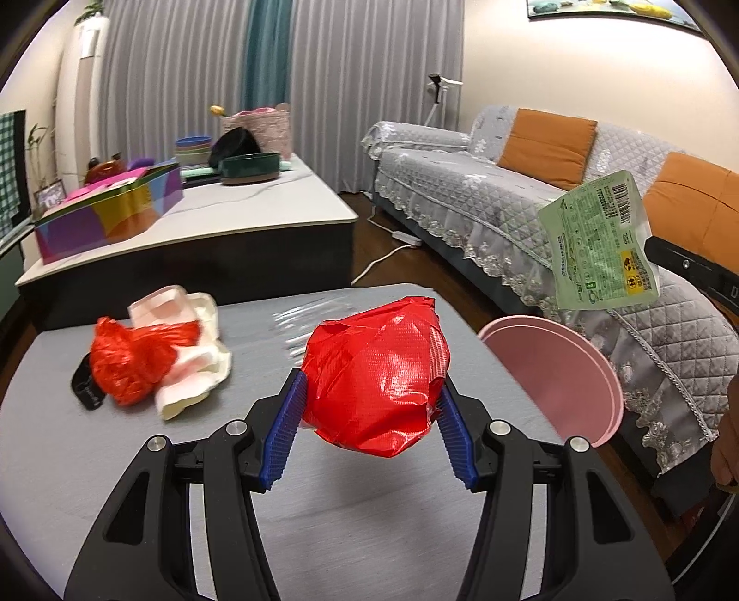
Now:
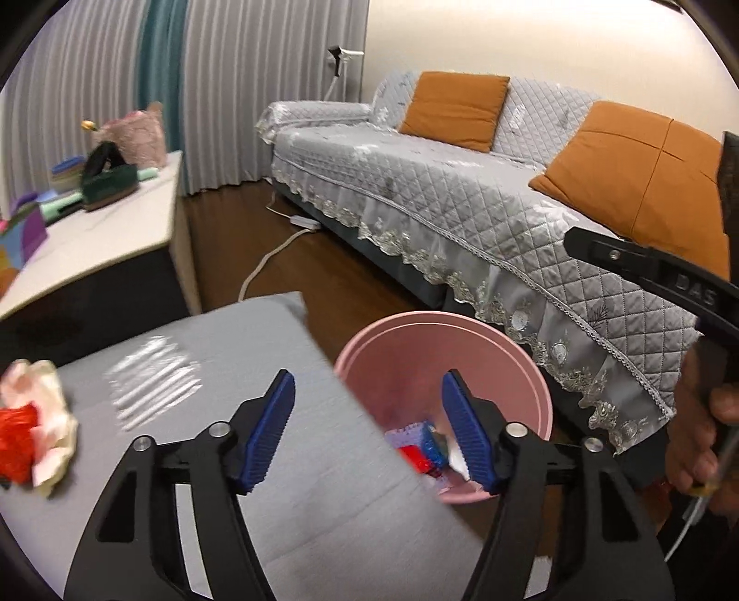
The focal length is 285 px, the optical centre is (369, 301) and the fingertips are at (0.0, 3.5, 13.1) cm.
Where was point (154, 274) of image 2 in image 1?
[327, 245]
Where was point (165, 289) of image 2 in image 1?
[335, 261]
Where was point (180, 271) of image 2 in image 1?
[351, 249]
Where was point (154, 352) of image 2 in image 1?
[325, 308]
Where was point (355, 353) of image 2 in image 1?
[485, 339]
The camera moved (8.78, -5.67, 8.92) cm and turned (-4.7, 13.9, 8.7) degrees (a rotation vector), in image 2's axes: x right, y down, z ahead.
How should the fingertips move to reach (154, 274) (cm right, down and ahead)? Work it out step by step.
In image 1: (327, 245)
Lens distortion: too large to triangulate
Estimated depth ≈ 23.0 cm
Right of the camera ≈ -22.2 cm
Down from the camera ≈ -2.8 cm
Offset = (right, down, depth) - fingertips = (-22.2, -2.8, 23.0) - (0.0, 3.5, 13.1) = (-22.2, -6.3, 9.9) cm
Between the fingers? no
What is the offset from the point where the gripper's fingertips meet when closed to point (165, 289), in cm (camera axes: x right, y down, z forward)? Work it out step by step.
In image 1: (335, 261)
Lens distortion: too large to triangulate
Estimated depth ≈ 24.6 cm
Right of the camera ≈ -21.8 cm
Down from the camera ≈ -1.3 cm
Offset = (right, down, depth) - fingertips = (-21.8, -1.3, 24.6) - (0.0, 3.5, 13.1) = (-21.8, -4.8, 11.5) cm
Between the fingers? no
